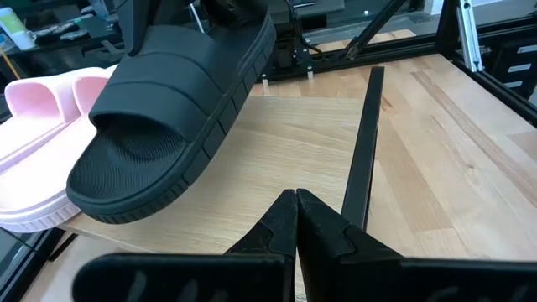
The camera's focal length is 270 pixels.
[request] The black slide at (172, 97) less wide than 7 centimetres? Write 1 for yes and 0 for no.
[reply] 0
